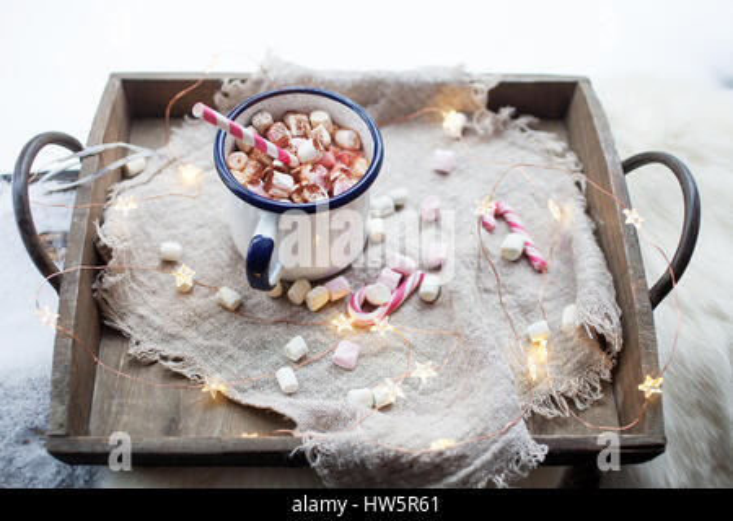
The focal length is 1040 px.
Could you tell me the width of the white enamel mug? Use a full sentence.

The white enamel mug is roughly 8.1 centimetres across.

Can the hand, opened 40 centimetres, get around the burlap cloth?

Yes.

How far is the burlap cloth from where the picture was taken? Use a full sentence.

The burlap cloth lies at roughly 60.2 centimetres from the camera.

